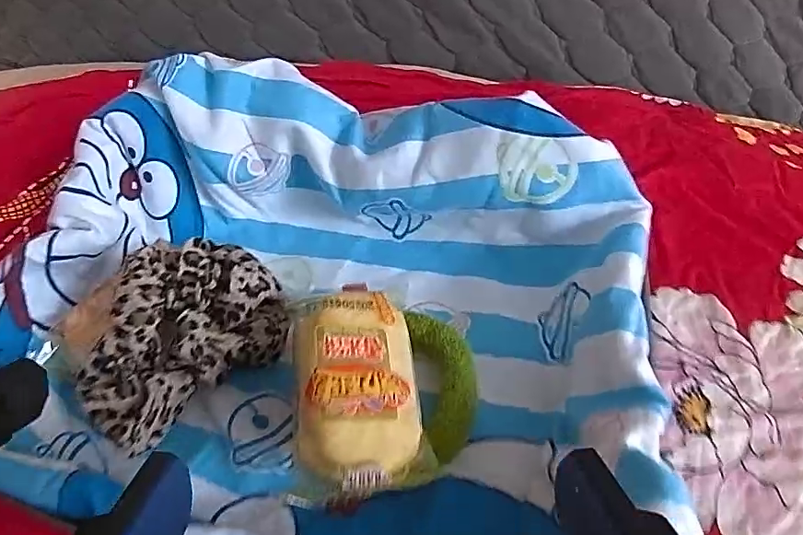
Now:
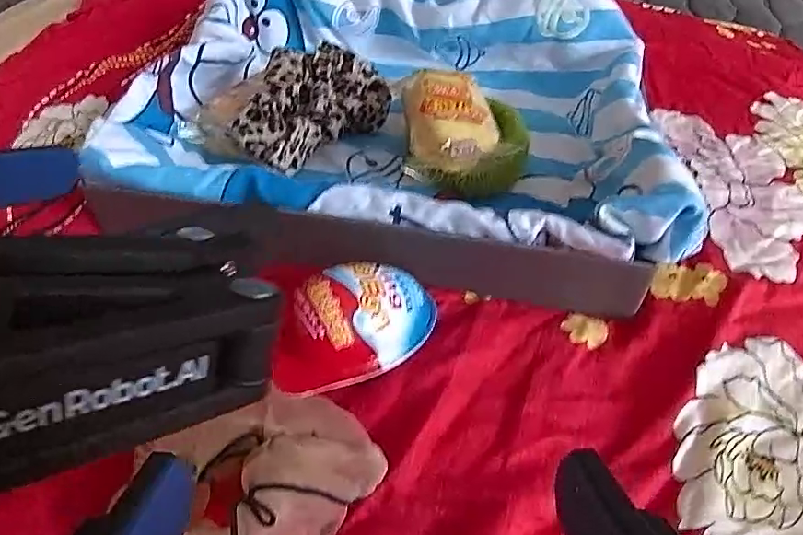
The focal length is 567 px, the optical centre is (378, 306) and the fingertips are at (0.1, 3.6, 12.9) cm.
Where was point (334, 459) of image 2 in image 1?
out of view
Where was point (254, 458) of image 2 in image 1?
out of view
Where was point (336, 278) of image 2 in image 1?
out of view
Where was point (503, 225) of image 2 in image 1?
out of view
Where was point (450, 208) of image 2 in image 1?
out of view
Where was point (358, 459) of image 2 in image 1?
out of view
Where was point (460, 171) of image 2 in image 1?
[361, 495]
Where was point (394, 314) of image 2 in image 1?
out of view
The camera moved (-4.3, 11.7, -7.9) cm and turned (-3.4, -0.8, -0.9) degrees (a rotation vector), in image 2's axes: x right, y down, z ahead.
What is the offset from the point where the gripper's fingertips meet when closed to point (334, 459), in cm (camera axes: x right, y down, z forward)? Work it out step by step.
Match in image 1: out of view, so can't triangulate
Estimated depth ≈ 18.1 cm
Right of the camera ≈ -1.5 cm
Down from the camera ≈ 5.0 cm
From the fingertips = (right, down, depth) − fingertips = (-1.5, 5.0, 18.1) − (0.1, 3.6, 12.9) = (-1.6, 1.4, 5.2) cm
Is that point where the fingertips would close? no
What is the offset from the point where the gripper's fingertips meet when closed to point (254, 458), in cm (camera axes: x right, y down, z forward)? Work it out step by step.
Match in image 1: out of view, so can't triangulate
Estimated depth ≈ 17.3 cm
Right of the camera ≈ -3.9 cm
Down from the camera ≈ 4.8 cm
From the fingertips = (right, down, depth) − fingertips = (-3.9, 4.8, 17.3) − (0.1, 3.6, 12.9) = (-4.0, 1.2, 4.4) cm
Is that point where the fingertips would close? no
